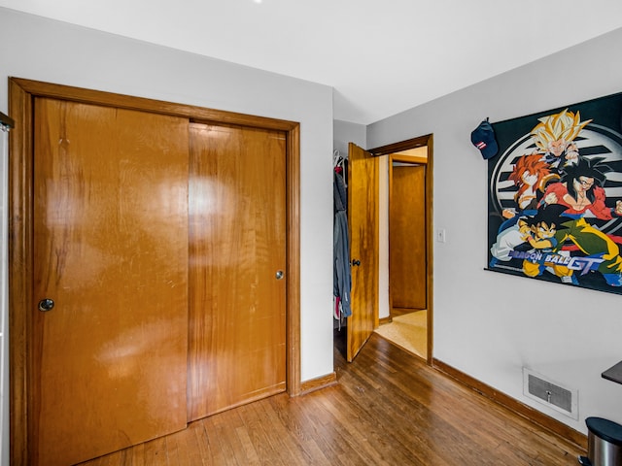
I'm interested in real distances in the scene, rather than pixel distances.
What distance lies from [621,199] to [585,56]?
85 cm

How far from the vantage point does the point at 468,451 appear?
1785 millimetres

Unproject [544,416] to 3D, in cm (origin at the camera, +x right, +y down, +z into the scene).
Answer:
(149, 118, 198)

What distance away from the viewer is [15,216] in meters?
1.51

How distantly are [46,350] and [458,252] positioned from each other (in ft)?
9.18

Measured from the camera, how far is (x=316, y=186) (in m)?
2.37

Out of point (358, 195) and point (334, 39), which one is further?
point (358, 195)

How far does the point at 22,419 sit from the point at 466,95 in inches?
136

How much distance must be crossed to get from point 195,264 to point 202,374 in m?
0.75

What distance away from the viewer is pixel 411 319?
402 centimetres

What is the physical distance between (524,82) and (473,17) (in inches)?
30.4

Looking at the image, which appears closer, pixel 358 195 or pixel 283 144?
pixel 283 144

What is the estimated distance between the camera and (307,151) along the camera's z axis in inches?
91.5

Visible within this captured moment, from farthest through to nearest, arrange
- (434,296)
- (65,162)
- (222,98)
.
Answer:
(434,296)
(222,98)
(65,162)

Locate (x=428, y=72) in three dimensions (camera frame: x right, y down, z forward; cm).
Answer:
(82, -113, 218)

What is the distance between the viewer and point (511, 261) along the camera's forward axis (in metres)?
2.15

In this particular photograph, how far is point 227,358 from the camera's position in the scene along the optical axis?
7.11ft

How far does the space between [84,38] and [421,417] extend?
3.04 metres

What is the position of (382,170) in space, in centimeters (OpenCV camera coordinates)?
(89, -78, 383)

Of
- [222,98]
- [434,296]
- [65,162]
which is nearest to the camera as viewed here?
[65,162]

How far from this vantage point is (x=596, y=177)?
173 centimetres

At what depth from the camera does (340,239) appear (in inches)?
105
